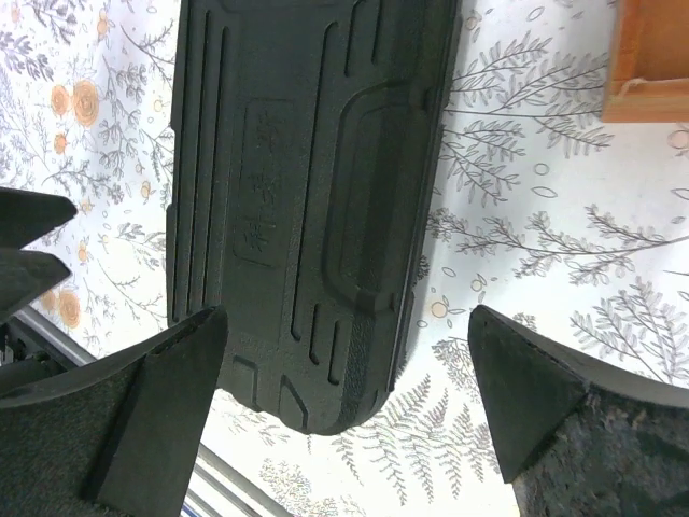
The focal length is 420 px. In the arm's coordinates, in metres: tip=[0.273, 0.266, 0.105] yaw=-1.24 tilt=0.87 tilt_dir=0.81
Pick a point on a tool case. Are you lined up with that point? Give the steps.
Tool case: pixel (309, 101)
Spot straight below the gripper: (435, 276)
Gap right in the picture: about -0.037 m
Gap up in the picture: about 0.084 m
Picture right, in the arm's axes = (cos(yaw), sin(yaw)) = (cos(-1.24), sin(-1.24)) = (0.325, -0.946)
Picture up, in the arm's axes = (-sin(yaw), cos(yaw)) = (0.946, 0.325)
Move = gap right * picture right + gap up * picture up = -0.037 * (0.325, -0.946) + 0.084 * (0.946, 0.325) = (0.067, 0.062) m
New position = tip + move = (0.273, 0.266) + (0.067, 0.062) = (0.340, 0.328) m
Distance to move = sqrt(0.067^2 + 0.062^2) = 0.091 m
Lined up (within 0.02 m)? 0.091 >= 0.02, so no
